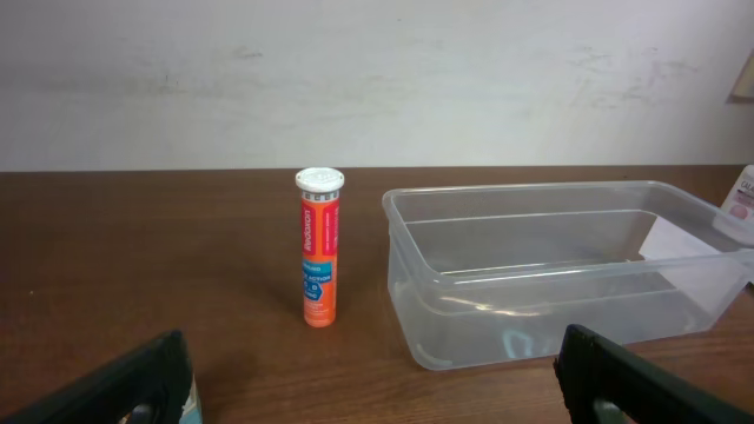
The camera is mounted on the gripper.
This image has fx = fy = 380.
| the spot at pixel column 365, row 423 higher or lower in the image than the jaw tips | lower |
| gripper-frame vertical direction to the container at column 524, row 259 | down |
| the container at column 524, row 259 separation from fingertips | 35.9 cm |
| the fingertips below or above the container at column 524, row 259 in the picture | below |
